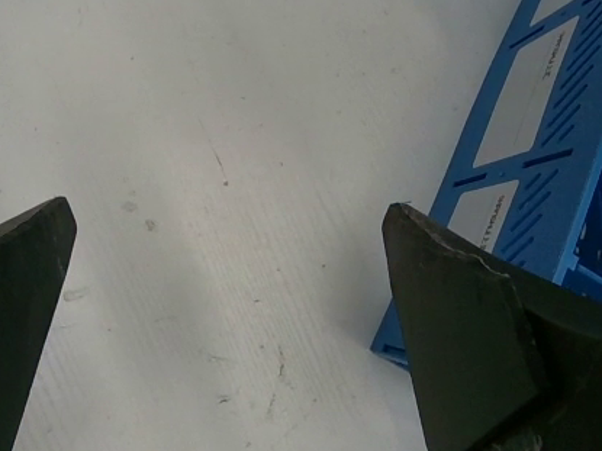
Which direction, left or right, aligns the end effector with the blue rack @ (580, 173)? Right
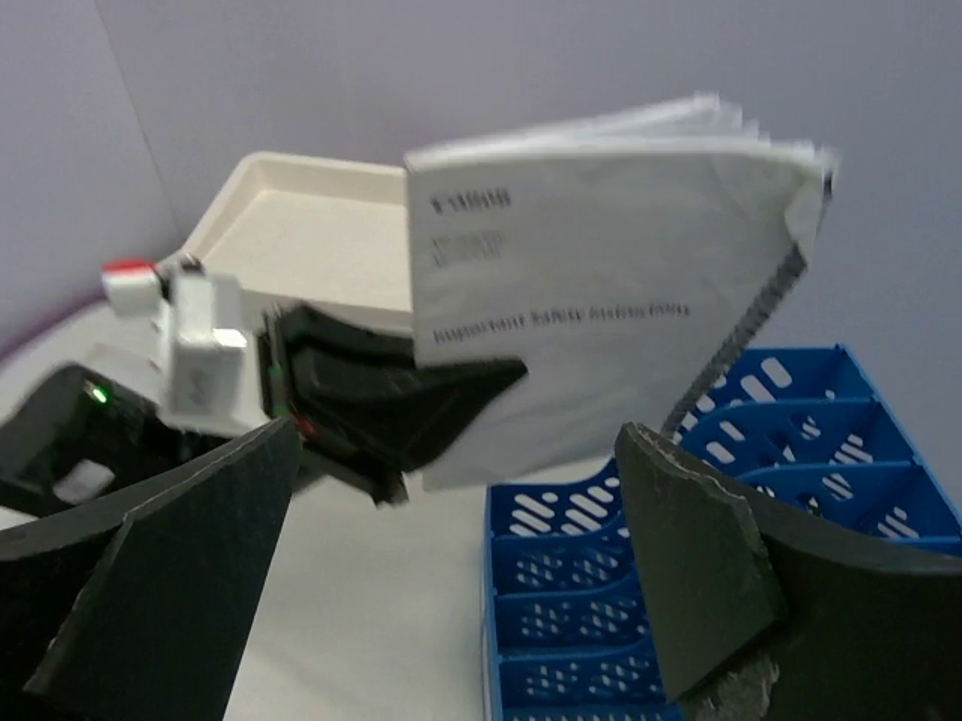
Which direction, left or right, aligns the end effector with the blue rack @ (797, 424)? Right
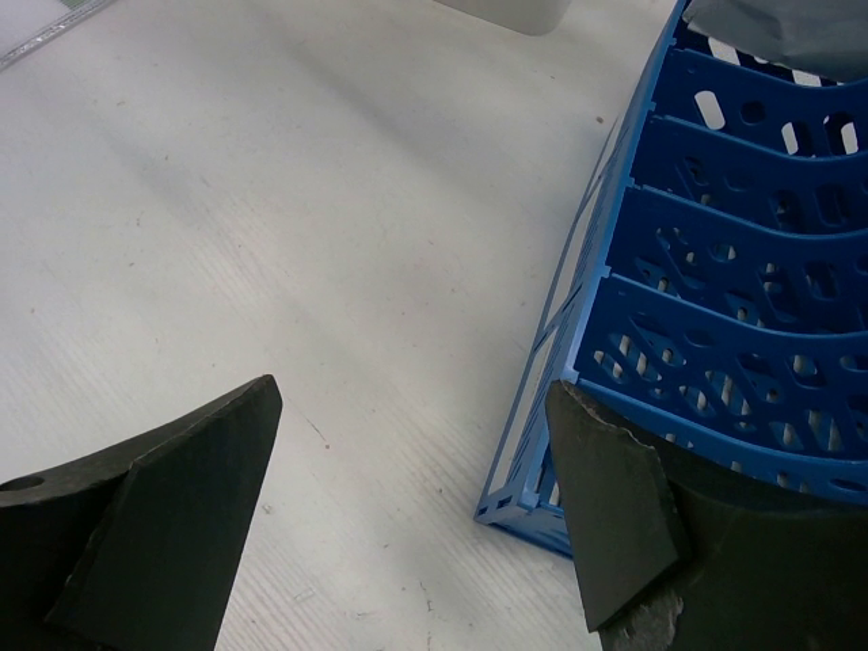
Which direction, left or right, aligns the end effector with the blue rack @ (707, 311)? Right
